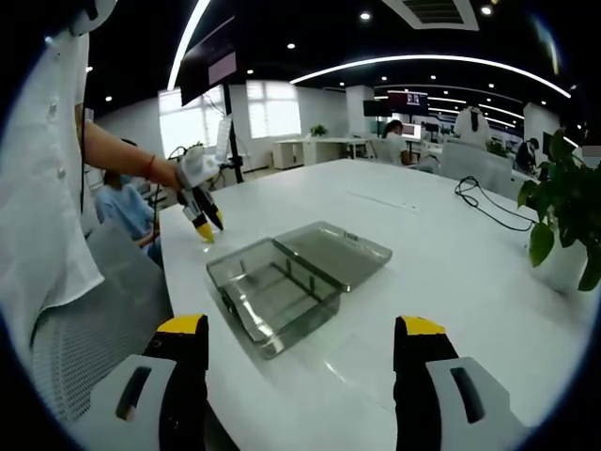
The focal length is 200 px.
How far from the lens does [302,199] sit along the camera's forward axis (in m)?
0.611

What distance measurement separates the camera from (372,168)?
3.279 ft

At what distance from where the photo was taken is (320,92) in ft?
17.220

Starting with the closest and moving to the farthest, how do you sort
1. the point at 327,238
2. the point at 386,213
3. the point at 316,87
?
the point at 327,238 < the point at 386,213 < the point at 316,87

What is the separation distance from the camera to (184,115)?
11.680 ft

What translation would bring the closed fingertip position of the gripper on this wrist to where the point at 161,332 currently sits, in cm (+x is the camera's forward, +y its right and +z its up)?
(-4.7, -8.1, 0.6)

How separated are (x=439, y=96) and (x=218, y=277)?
703.8 cm

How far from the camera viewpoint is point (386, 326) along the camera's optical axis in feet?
0.663

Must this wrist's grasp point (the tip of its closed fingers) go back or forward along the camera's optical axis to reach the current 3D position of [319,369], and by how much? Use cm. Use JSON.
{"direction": "forward", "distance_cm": 4.1}

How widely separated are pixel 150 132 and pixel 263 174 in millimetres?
3054

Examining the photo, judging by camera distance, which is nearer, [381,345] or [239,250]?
[381,345]

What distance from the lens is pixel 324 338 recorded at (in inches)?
7.90

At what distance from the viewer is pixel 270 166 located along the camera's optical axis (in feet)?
17.204

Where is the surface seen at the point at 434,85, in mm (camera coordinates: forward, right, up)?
(3487, 3755, 4091)

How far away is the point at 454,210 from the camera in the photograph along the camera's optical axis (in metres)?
0.465

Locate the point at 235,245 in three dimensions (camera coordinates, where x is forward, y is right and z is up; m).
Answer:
(0.399, -0.137, -0.032)

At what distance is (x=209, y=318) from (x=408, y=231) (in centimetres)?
41.0

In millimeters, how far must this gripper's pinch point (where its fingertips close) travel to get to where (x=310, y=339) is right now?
98

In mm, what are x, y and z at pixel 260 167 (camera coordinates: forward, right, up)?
(5106, -1087, 1688)

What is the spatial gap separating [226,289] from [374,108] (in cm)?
398.0

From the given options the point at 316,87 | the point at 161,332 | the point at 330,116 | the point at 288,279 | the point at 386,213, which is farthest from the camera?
the point at 330,116

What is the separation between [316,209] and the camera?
1.760 ft

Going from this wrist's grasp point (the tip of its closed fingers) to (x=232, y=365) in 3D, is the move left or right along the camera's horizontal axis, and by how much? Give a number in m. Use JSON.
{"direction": "left", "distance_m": 0.079}

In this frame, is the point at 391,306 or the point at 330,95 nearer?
the point at 391,306

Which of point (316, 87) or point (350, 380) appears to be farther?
point (316, 87)

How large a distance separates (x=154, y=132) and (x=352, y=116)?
218.64 inches

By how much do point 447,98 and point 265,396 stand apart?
7255 millimetres
